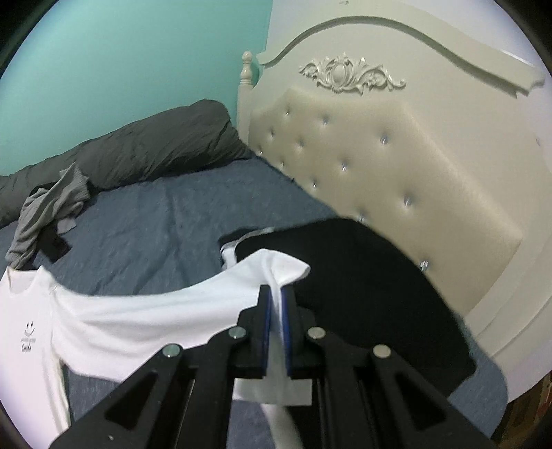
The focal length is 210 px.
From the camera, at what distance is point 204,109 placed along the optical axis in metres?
0.733

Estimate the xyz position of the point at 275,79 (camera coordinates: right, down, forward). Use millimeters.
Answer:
(1, -615, 665)

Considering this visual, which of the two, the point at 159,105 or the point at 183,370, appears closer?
the point at 183,370

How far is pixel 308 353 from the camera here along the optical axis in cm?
7.1

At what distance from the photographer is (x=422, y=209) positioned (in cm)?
33.7

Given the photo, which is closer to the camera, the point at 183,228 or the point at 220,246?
the point at 220,246

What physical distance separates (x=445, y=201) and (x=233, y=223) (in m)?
0.487

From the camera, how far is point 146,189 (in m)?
0.678

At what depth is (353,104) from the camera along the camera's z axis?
40.8 cm

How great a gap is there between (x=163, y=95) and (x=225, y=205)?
759mm

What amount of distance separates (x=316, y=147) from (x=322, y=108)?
117 mm

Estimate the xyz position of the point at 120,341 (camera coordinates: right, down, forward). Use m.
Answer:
(-0.135, 0.091, 0.132)

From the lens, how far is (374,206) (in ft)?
1.474

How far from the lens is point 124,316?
0.140m

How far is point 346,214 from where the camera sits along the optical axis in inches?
21.24

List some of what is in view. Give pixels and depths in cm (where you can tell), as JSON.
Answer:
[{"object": "black garment", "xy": [362, 283]}, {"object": "headboard", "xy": [379, 165], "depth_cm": 40.5}, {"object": "cuff", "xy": [286, 269]}]

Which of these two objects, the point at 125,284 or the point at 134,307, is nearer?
the point at 134,307

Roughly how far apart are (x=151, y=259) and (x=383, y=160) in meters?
0.549
